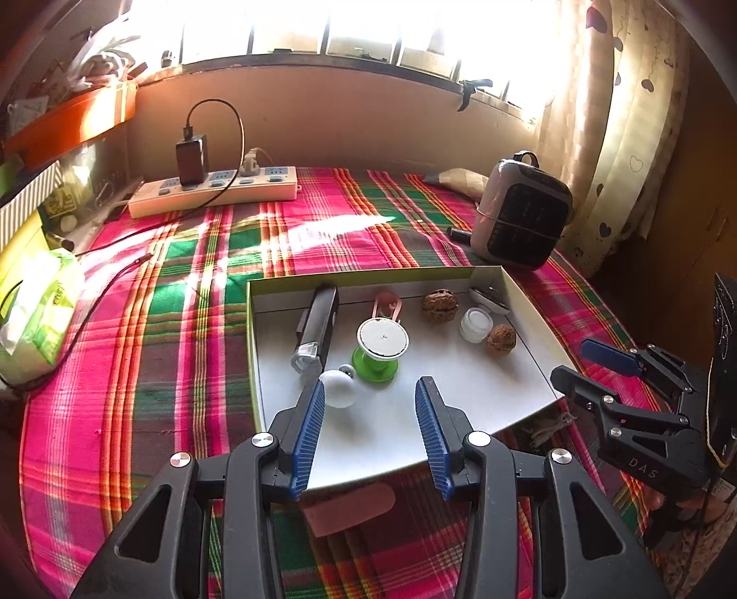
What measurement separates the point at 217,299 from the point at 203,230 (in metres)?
0.128

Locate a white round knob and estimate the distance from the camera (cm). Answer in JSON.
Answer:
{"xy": [337, 388], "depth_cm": 16.4}

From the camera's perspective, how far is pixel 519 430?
0.185m

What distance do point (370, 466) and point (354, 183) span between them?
415 mm

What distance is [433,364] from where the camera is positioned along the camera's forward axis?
0.704ft

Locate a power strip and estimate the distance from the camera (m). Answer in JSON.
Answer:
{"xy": [214, 191], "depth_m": 0.311}

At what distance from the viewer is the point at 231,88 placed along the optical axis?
1.139 feet

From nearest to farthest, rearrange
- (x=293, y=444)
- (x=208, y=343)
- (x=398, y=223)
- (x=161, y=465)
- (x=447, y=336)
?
(x=293, y=444)
(x=161, y=465)
(x=208, y=343)
(x=447, y=336)
(x=398, y=223)

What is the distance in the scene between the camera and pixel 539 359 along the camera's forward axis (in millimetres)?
230

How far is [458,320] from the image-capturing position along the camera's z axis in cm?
25.2

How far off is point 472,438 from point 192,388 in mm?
177

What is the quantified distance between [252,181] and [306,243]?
0.142m

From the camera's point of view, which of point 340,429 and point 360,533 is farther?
point 340,429

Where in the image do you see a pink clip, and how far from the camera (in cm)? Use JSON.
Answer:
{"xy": [388, 305], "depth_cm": 22.5}

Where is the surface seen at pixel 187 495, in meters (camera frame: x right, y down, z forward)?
(-0.046, 0.047, 0.050)

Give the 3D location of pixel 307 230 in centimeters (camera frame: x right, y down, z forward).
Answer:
(-6.9, -9.3, 30.7)

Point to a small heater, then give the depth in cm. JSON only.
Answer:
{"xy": [525, 221], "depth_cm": 28.2}

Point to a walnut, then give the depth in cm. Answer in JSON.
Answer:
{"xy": [440, 307], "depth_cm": 22.7}

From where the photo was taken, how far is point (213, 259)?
25.3 centimetres

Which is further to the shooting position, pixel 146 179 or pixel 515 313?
pixel 146 179

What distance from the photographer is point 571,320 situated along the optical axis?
295mm

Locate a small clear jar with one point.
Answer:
(476, 324)

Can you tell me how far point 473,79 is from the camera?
0.431 m
